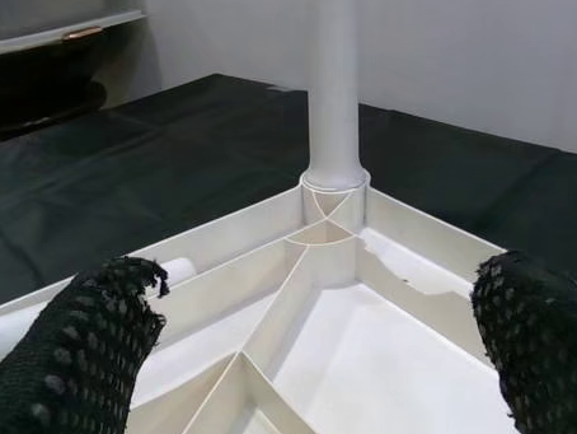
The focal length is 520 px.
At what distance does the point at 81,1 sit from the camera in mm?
851

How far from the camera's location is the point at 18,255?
1.372 ft

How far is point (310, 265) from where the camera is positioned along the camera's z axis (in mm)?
327

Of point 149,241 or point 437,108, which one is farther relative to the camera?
point 437,108

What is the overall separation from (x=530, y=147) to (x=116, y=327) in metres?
0.534

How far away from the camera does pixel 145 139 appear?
0.631 metres

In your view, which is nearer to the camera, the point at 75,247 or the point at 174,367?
the point at 174,367

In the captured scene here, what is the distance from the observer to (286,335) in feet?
0.959

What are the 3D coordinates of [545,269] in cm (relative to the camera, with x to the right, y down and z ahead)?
(4.2, 0.9, 8.7)

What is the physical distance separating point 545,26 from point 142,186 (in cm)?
41.5

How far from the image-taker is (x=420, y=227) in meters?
0.356

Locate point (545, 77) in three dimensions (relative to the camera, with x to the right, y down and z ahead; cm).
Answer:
(25.3, -13.7, 53.1)

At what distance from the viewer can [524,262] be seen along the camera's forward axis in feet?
0.295

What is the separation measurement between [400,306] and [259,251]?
93 mm

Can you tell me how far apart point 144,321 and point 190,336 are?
0.216m

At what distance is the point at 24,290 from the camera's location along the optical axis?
37.1cm

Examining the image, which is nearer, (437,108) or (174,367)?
(174,367)

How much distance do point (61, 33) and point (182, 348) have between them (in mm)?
704

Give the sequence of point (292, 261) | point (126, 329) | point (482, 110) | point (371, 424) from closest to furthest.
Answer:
point (126, 329) → point (371, 424) → point (292, 261) → point (482, 110)

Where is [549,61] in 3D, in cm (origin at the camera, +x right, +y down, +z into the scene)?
(25.3, -14.9, 52.4)

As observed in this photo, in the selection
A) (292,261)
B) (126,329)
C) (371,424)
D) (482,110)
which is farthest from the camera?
(482,110)

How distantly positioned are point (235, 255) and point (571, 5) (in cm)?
38.6

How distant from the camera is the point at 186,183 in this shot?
510 millimetres
